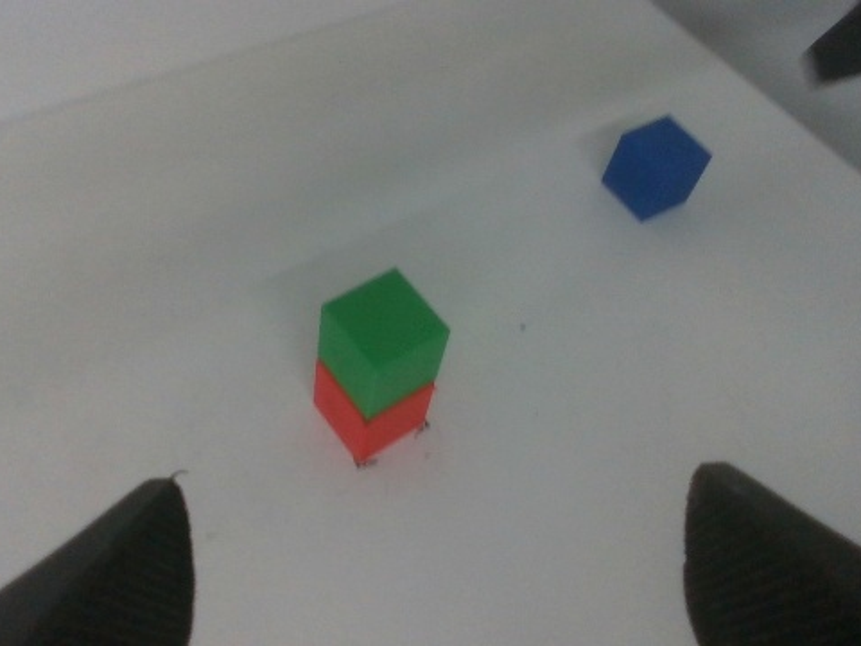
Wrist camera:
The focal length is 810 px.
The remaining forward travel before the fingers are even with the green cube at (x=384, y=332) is 291 millimetres.
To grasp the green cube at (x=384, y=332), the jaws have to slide left.
